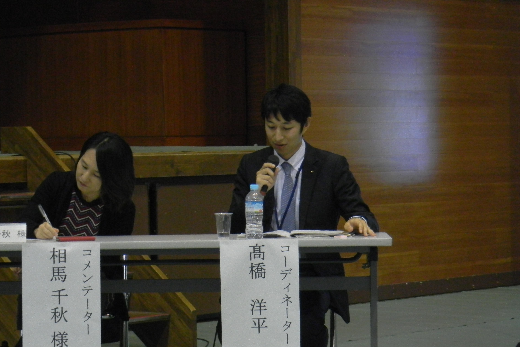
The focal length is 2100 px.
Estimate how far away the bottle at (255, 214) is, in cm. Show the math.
Edges: (254, 184), (254, 238)
Actual size ≈ 21.1 cm
Size in pixels = 238 − 184 = 54 px
Distance from the camera = focal length × actual size / size in pixels = 2100 × 21.1 / 54 = 820.6 cm
